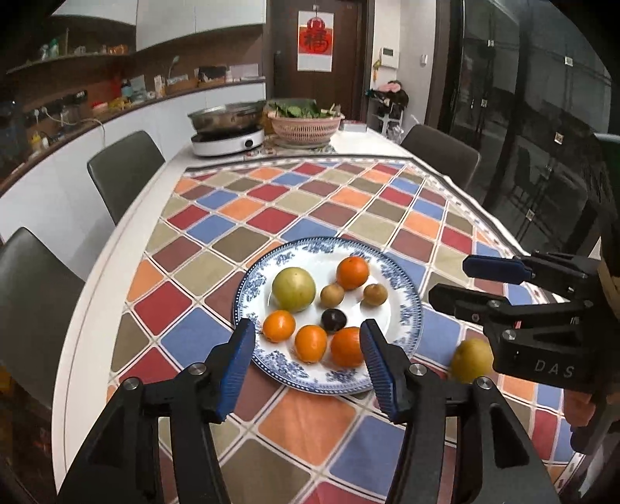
Does the steel pot near column 227, row 118 have to move farther from or closer to the camera to get to the blue-and-white plate near column 403, row 279? Format: JSON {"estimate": "closer"}
Is the blue-and-white plate near column 403, row 279 to the right of the steel pot near column 227, row 118 or to the left of it, in the image? Format: JSON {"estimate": "right"}
Please say whether the large yellow-green fruit near column 293, row 289 is too wide for gripper fingers that open to 20 millimeters. Format: JSON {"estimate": true}
The blue-and-white plate near column 403, row 279: which way does the large yellow-green fruit near column 293, row 289 have to move to get there, right or left? Format: JSON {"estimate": "right"}
In the image, going from the dark plum near column 333, row 320 to the steel pot near column 227, row 118, is the direction up or down? Format: JSON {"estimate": "up"}
